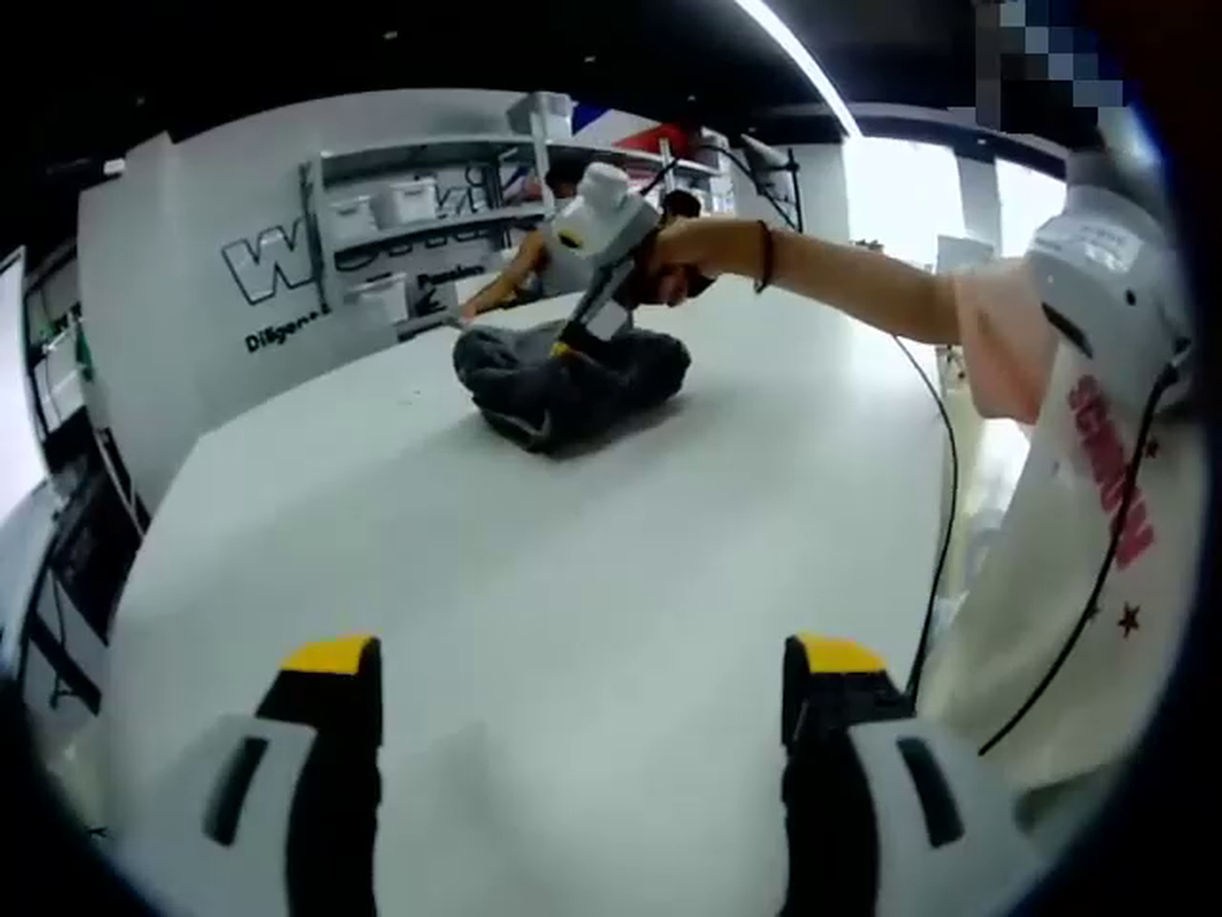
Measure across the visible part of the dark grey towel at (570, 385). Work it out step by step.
Real span: about 19.6 cm
Edges: (473, 392), (682, 377)
Span in pixels = sqrt((682 - 473)^2 + (392 - 377)^2) = 210 px
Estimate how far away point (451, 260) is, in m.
2.890
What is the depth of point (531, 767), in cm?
11.6
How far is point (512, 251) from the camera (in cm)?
263.6
